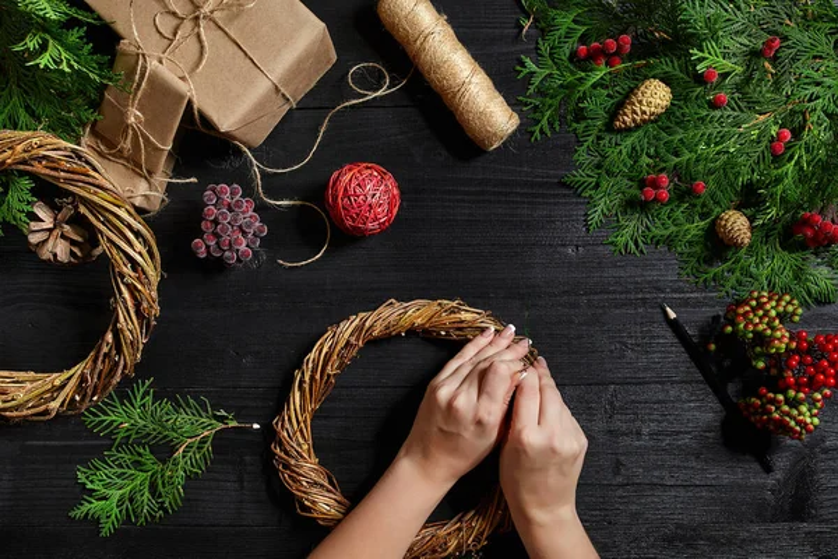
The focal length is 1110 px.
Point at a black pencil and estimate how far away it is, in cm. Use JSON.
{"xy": [711, 379], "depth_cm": 102.0}
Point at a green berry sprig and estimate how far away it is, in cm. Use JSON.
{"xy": [763, 324], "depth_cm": 95.7}
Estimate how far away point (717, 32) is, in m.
0.976
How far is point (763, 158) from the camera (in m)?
0.998
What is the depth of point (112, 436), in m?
1.038
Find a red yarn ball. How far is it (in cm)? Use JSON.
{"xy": [362, 199], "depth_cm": 97.6}
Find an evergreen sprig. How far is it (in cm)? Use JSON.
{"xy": [137, 460], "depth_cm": 103.0}
